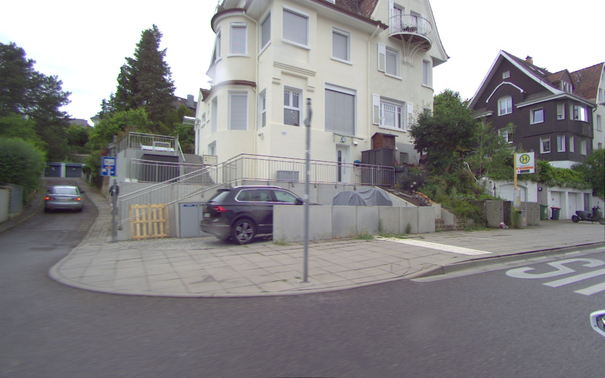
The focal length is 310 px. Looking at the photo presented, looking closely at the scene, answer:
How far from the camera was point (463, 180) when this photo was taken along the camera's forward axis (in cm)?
1644

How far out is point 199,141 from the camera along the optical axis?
19.1 metres

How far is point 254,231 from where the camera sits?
917 centimetres

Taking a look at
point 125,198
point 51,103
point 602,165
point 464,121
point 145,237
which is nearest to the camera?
point 145,237

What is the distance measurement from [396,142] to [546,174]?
13432mm

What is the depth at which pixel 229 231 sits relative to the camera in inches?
338

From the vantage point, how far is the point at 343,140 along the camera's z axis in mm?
16571

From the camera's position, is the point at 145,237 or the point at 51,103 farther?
the point at 51,103

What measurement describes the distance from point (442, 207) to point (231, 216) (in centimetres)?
916

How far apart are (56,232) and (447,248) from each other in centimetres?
1430

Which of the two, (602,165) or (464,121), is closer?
(464,121)

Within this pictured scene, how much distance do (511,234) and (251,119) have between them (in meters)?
12.3

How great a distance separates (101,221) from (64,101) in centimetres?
3868

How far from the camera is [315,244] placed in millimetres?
8163

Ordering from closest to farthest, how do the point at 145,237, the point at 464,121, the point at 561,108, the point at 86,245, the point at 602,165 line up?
the point at 86,245, the point at 145,237, the point at 464,121, the point at 602,165, the point at 561,108

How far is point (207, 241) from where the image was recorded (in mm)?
9017

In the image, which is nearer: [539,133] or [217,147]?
[217,147]

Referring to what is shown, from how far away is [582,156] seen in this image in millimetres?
26910

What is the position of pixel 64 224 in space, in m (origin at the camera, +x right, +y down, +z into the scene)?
(-10.92, 1.45, 14.10)

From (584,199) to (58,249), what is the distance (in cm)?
3682

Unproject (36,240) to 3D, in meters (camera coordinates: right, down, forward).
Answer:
(-9.45, 1.68, 10.92)

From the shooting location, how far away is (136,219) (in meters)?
11.1

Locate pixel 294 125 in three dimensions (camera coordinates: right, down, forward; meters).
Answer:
(-0.50, -3.08, 15.09)
